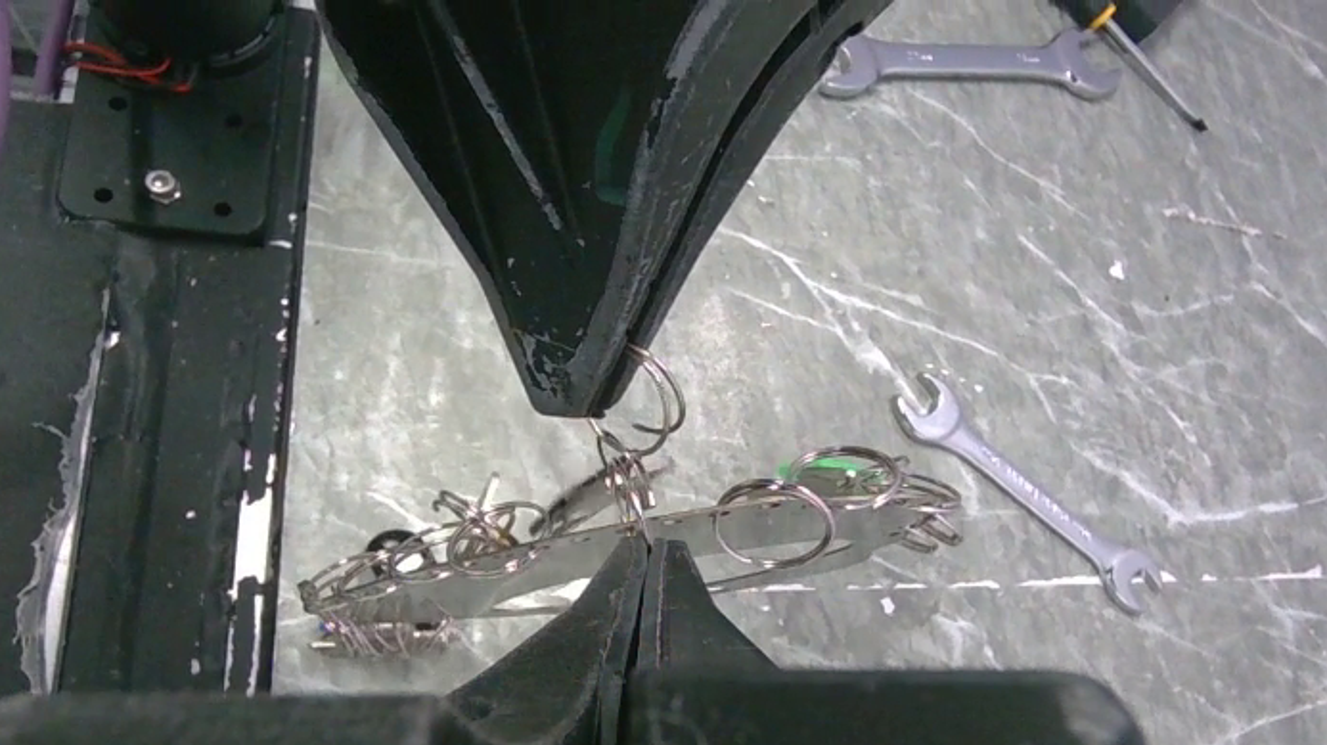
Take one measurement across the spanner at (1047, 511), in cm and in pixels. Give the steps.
Actual size ≈ 14.5 cm
Edge pixels: (918, 403), (1134, 584)
Apparent size = √((1134 − 918)² + (584 − 403)²) = 282 px
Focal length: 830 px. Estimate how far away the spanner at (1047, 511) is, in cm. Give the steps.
Distance = focal length × actual size / apparent size = 830 × 14.5 / 282 = 42.7 cm
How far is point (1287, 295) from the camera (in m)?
0.526
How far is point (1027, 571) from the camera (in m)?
0.409
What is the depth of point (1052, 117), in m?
0.499
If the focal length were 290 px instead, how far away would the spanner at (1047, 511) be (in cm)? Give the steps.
Distance = focal length × actual size / apparent size = 290 × 14.5 / 282 = 14.9 cm
